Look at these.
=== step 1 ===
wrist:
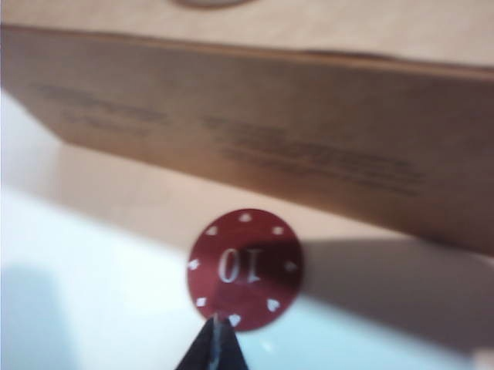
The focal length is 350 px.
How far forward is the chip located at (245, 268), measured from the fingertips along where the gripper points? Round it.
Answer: 2 centimetres
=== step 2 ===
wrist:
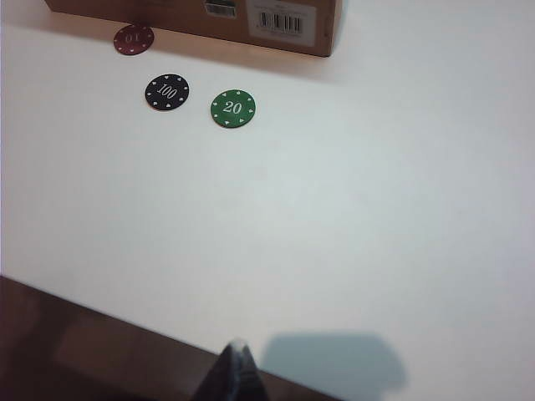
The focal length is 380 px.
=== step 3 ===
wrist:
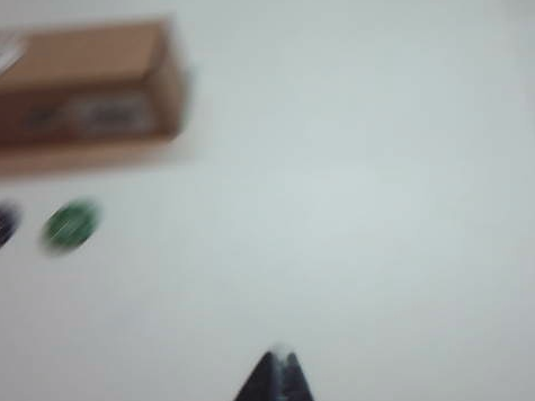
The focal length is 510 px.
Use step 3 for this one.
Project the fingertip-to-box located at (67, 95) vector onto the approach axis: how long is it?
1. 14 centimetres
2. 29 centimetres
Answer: 2. 29 centimetres
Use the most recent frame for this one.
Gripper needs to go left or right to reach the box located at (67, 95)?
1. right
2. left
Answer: 2. left
